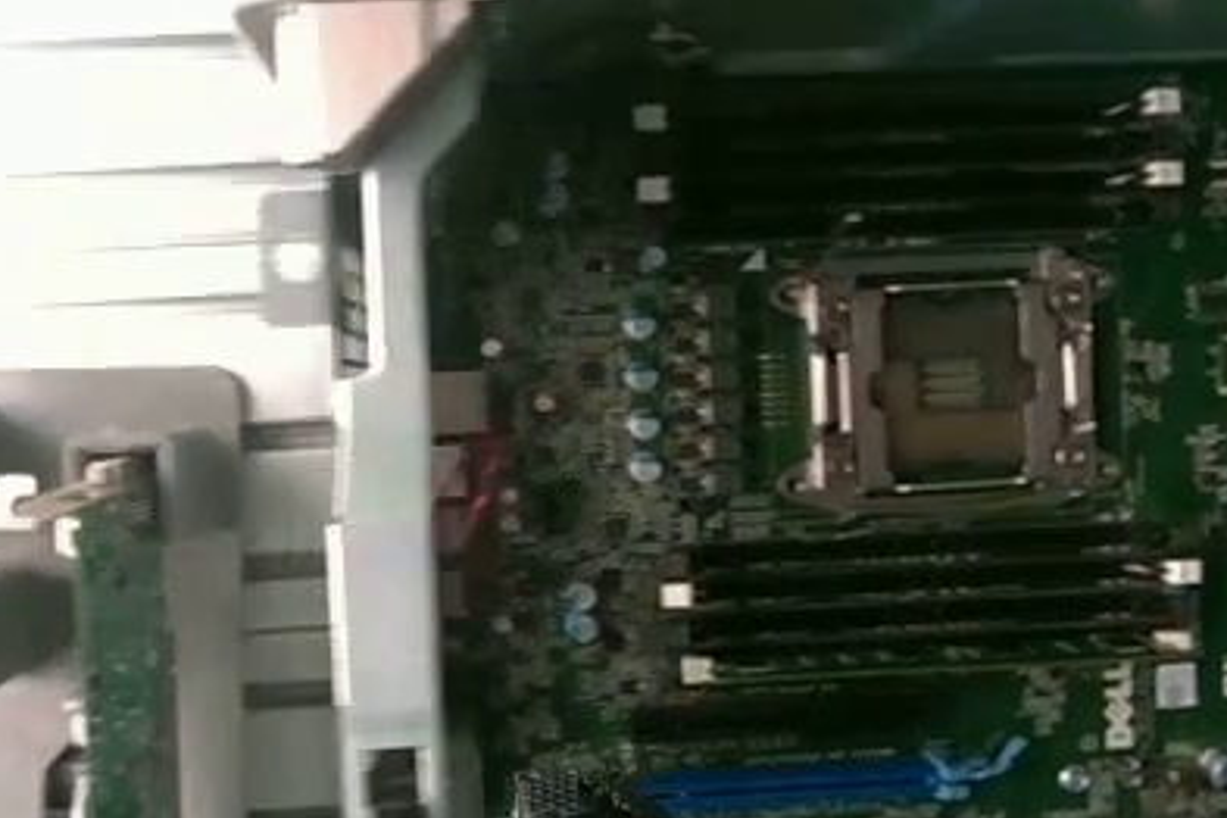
object width the CPU socket at (x=950, y=360)	84 millimeters
the CPU socket at (x=950, y=360) observed depth	362 millimeters
sensor-to-motherboard at (x=922, y=507) distance	362 millimeters
